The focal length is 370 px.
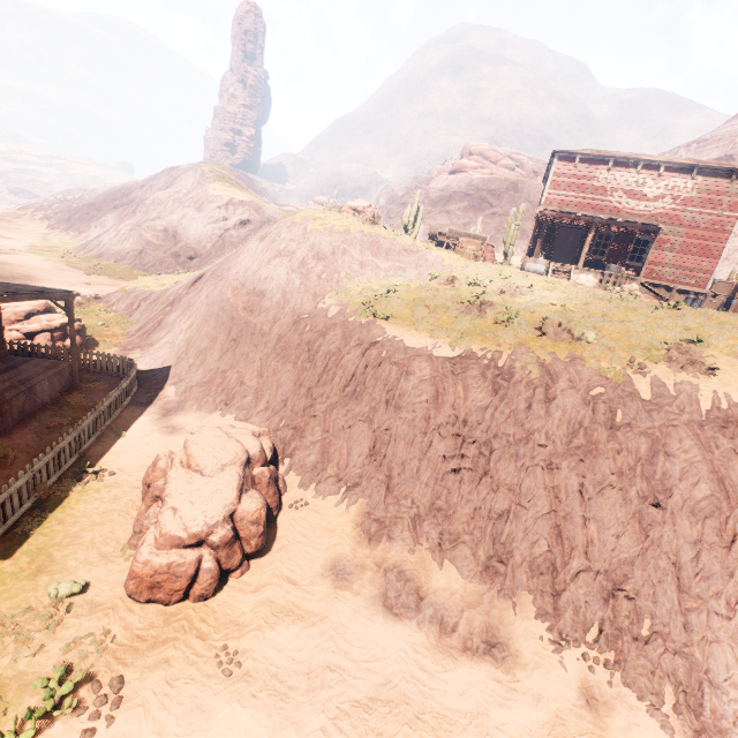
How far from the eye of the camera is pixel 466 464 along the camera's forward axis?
10.2 m

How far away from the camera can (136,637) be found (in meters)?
6.64

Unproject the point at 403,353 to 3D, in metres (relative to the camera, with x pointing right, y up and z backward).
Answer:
(1.10, 0.50, -11.96)

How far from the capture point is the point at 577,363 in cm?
1081

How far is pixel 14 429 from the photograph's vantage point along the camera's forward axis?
1147cm

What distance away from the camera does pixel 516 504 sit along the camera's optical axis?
9.41 meters

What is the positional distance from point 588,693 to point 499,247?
48.3 m

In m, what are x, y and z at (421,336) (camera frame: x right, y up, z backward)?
(1.82, 1.14, -12.78)

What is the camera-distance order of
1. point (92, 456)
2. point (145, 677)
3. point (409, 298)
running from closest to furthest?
point (145, 677), point (92, 456), point (409, 298)

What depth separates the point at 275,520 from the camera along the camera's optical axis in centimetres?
988

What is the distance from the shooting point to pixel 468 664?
7223 mm

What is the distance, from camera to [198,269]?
39.0 meters

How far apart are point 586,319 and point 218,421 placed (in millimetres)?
13041

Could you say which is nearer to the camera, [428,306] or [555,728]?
[555,728]

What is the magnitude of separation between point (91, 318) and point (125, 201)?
47.2m

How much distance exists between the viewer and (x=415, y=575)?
29.2ft

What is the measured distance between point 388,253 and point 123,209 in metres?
53.8

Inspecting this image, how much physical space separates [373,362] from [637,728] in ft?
32.5

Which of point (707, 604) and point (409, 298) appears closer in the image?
point (707, 604)

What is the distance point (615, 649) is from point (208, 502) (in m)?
8.95

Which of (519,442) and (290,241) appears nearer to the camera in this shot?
(519,442)

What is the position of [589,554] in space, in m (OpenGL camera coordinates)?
(5.10, -4.28, -8.52)

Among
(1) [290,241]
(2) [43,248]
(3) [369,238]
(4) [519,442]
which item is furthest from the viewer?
(2) [43,248]
